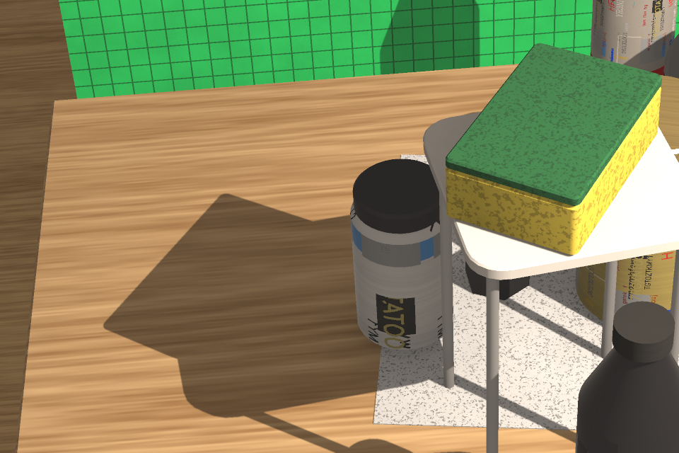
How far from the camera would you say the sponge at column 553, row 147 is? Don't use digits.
Ninety centimetres.
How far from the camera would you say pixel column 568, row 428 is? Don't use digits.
One hundred seven centimetres.
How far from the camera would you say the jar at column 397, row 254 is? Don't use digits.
One hundred seven centimetres.
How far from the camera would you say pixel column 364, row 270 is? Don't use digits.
One hundred nine centimetres.
